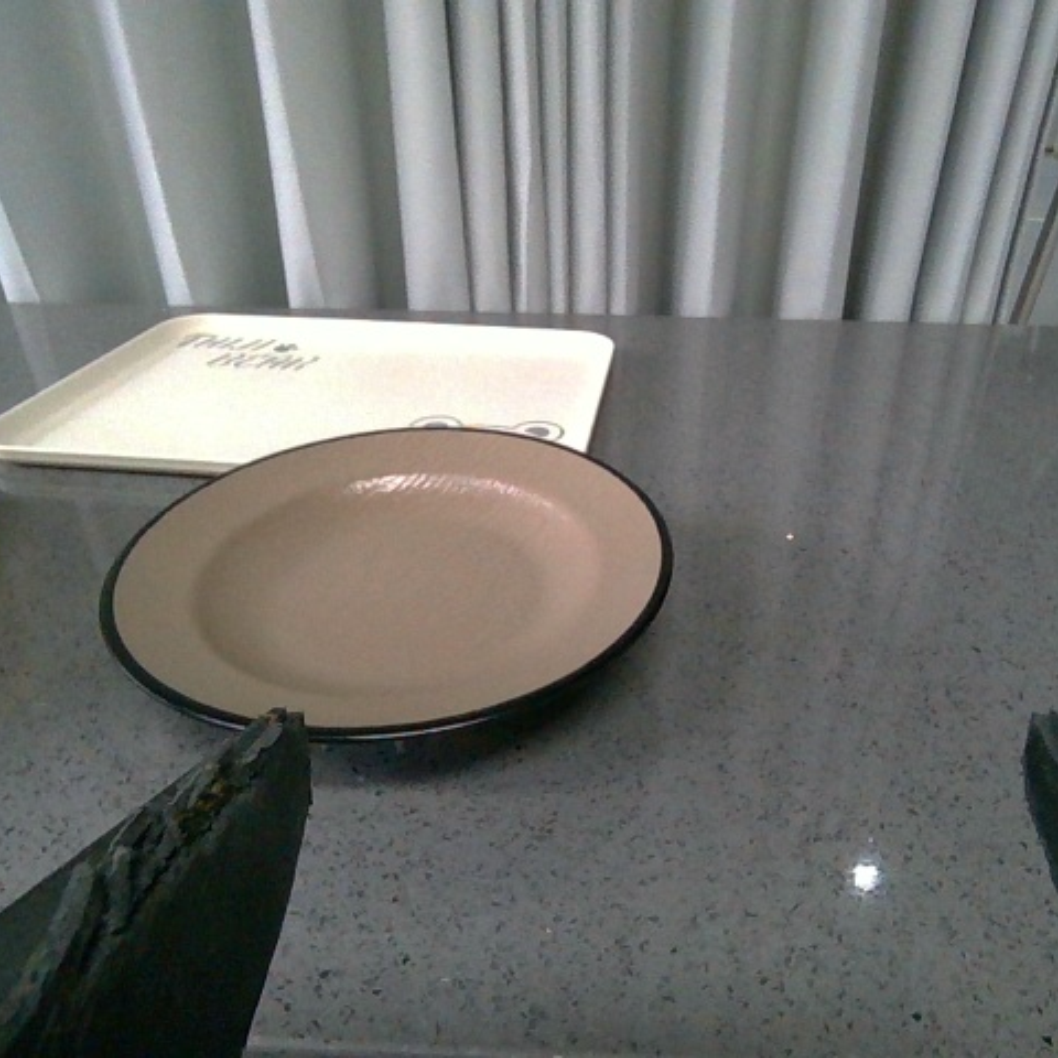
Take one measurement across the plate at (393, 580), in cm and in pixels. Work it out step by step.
Physical size ≈ 21.6 cm
Edges: (105, 580), (669, 587)
Size in pixels = √((669 - 105)² + (587 - 580)²) = 564 px
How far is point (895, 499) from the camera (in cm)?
49.8
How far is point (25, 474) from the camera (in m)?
0.509
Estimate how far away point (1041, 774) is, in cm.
9.7
